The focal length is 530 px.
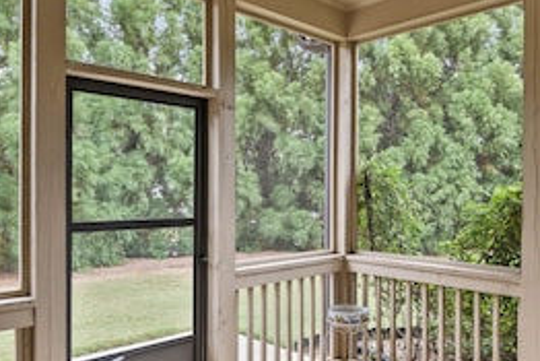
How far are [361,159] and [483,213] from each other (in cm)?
106

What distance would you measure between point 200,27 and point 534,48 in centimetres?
203

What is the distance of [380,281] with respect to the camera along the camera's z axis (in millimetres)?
4063

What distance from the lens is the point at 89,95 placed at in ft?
9.36

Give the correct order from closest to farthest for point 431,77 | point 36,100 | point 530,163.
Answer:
point 36,100
point 530,163
point 431,77

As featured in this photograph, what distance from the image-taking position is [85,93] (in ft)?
9.29

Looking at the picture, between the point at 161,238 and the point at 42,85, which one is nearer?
the point at 42,85

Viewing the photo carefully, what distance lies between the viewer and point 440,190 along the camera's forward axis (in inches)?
149

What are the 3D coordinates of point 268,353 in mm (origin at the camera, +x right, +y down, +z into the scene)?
(-5, 1218, 3695)

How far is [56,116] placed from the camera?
8.50 feet

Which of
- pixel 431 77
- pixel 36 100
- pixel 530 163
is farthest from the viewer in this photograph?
pixel 431 77

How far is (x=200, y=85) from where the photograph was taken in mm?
3278

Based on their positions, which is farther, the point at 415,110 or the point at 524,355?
the point at 415,110

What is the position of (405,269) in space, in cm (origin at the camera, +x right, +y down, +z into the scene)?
(99, 65, 385)

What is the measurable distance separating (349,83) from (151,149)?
185cm

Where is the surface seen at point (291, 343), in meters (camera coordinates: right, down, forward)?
(0.16, 1.20, 3.87)

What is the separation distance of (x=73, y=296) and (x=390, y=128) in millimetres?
2540

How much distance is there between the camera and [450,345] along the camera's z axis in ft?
12.3

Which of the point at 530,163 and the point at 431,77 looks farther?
the point at 431,77

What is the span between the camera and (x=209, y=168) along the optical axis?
336 cm

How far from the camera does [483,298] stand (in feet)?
11.5

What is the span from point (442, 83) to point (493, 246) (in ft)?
3.91

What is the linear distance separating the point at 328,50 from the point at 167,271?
7.18 feet
